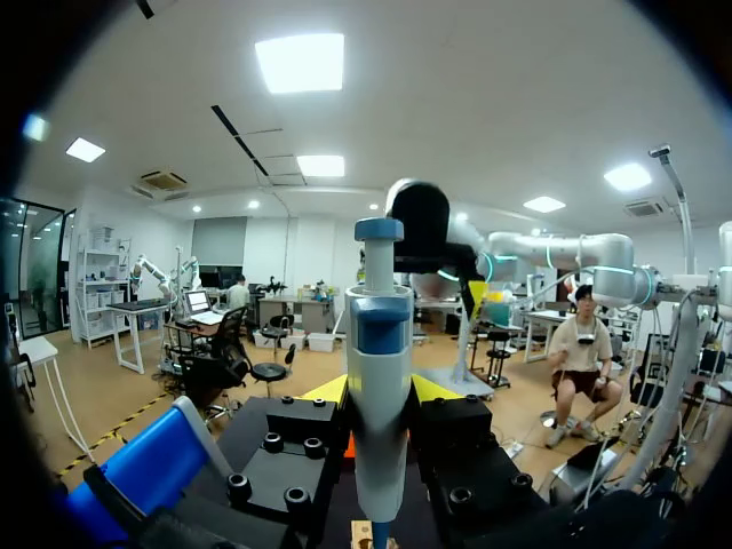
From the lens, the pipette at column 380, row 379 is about eight centimetres away.
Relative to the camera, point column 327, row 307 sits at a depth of three hundred ninety-nine centimetres.
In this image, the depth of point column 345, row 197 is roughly three hundred ninety-five centimetres.
